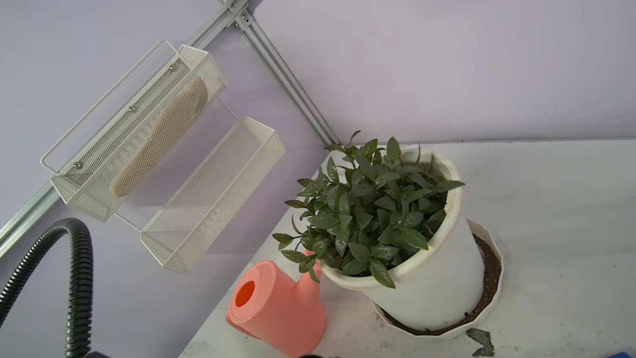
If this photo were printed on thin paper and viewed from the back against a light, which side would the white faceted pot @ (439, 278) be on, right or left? left
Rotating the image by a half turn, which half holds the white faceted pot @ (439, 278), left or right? left
